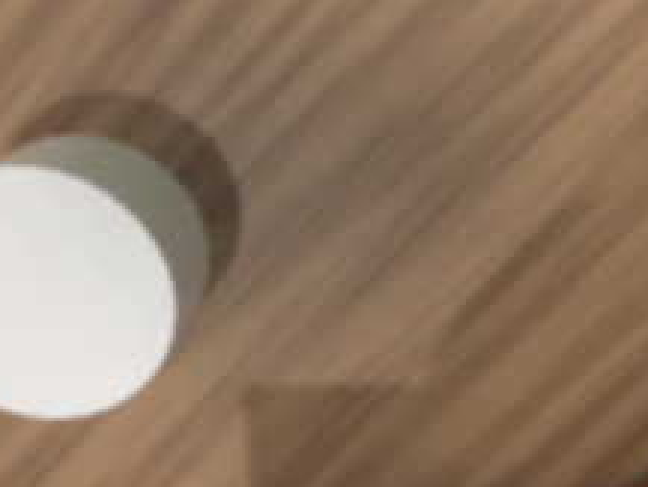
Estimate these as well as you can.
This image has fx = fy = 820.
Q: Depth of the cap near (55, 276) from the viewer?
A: The cap near (55, 276) appears at a camera distance of 11.3 cm.
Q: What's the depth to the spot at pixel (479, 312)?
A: The distance from the camera to the spot at pixel (479, 312) is 12.9 cm.
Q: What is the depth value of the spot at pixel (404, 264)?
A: The distance from the camera to the spot at pixel (404, 264) is 12.8 cm.
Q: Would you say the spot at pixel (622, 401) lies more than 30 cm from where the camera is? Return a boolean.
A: False
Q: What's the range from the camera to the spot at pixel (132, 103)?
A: The range from the camera to the spot at pixel (132, 103) is 12.4 cm.
